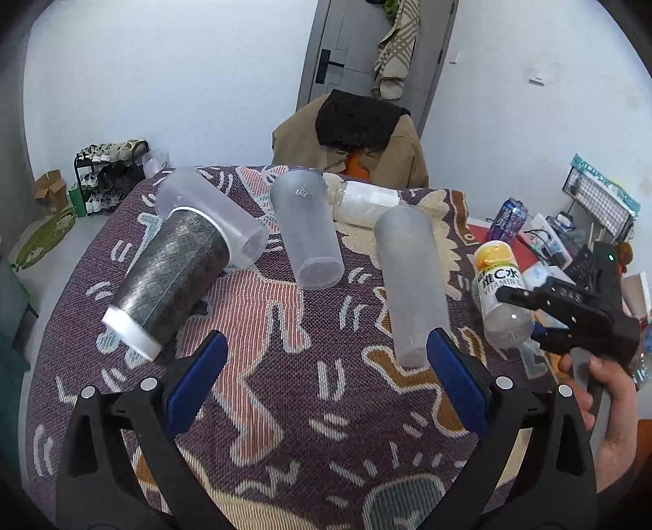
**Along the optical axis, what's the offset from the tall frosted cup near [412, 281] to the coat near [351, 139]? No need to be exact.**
Around 0.59 m deeper.

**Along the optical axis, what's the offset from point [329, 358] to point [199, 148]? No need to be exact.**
Around 1.20 m deeper.

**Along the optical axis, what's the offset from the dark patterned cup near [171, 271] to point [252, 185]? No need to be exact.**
Around 0.22 m deeper.

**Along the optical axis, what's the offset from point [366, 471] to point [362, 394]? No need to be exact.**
Around 0.06 m deeper.

